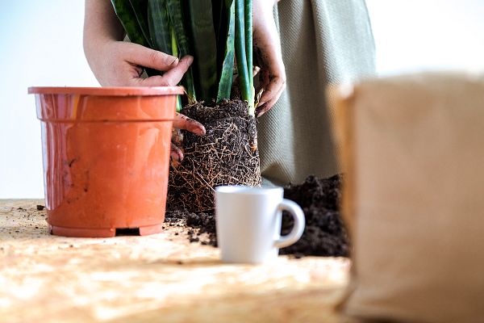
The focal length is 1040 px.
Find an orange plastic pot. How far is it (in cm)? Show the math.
Location: (106, 157)
Opposite edges: (99, 236), (112, 87)
Span in the image = √((112 - 99)² + (236 - 87)²) = 150 px
Physical span ≈ 18.0 cm
Depth = focal length · physical span / span in the image = 1040 · 18.0 / 150 = 124.8 cm
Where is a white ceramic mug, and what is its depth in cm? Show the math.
Location: (253, 223)
Opposite edges: (216, 223), (304, 223)
Span in the image = 304 - 216 = 88 px
Physical span ≈ 9.3 cm
Depth = focal length · physical span / span in the image = 1040 · 9.3 / 88 = 109.9 cm
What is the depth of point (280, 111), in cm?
179.4
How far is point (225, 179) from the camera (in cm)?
142.7
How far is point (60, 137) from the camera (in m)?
1.250
